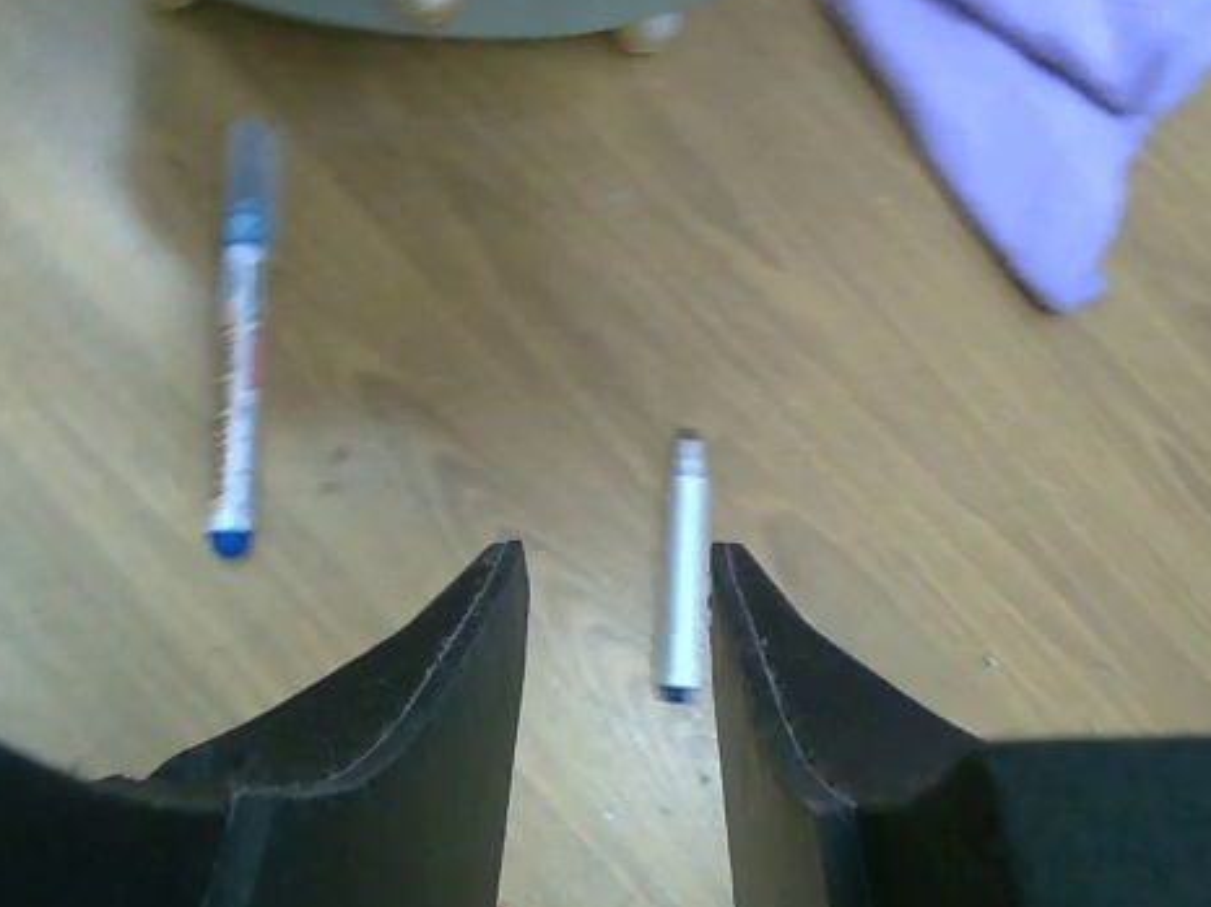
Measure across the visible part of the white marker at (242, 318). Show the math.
Real span ~ 13.7 cm
Endpoints: (229, 557), (254, 124)
Apparent span = sqrt((254 - 229)**2 + (557 - 124)**2) = 434 px
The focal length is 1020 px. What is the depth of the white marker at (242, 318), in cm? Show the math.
Distance = focal length * real span / apparent span = 1020 * 13.7 / 434 = 32.2 cm
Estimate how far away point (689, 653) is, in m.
0.325
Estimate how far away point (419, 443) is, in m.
0.317
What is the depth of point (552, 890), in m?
0.300
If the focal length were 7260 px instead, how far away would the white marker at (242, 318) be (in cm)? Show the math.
Distance = focal length * real span / apparent span = 7260 * 13.7 / 434 = 229.2 cm
